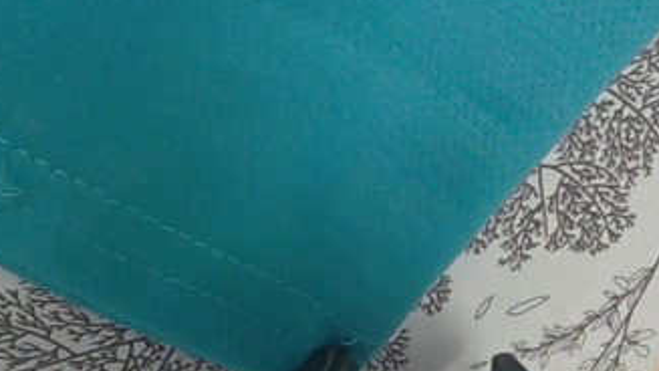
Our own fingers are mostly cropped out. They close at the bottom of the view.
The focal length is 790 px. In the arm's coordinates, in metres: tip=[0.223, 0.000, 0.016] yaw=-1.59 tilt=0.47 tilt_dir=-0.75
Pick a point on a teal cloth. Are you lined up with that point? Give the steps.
Teal cloth: pixel (206, 51)
Spot straight below the gripper: (401, 343)
Error right in the image ≈ -0.029 m
Error up in the image ≈ 0.059 m
Image right, in the arm's axes = (cos(yaw), sin(yaw)) = (cos(-1.59), sin(-1.59)) = (-0.019, -1.000)
Image up, in the arm's axes = (-sin(yaw), cos(yaw)) = (1.000, -0.019)
Move = error right * image right + error up * image up = -0.029 * (-0.019, -1.000) + 0.059 * (1.000, -0.019) = (0.060, 0.028) m
Target = tip + move = (0.223, 0.000) + (0.060, 0.028) = (0.283, 0.028) m
Distance to move = sqrt(0.060^2 + 0.028^2) = 0.066 m
Lined up (within 0.02 m)? 0.066 >= 0.02, so no
